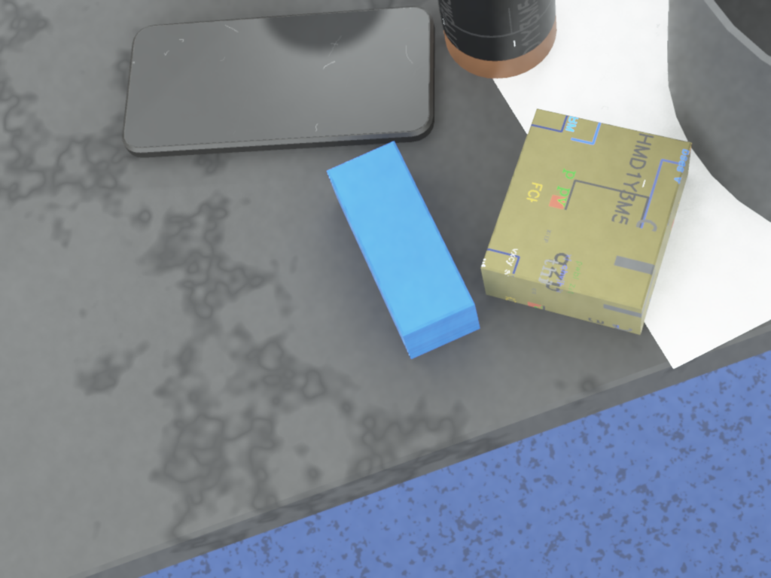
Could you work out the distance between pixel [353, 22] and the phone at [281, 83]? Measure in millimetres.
46
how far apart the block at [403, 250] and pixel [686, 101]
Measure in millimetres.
138
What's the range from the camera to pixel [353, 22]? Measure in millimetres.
649
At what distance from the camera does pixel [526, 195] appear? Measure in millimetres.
574
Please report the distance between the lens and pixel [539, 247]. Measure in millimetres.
563
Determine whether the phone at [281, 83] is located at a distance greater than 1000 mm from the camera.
Nope.
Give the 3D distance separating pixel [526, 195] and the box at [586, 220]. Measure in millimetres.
28
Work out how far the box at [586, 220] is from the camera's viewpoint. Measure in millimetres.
565
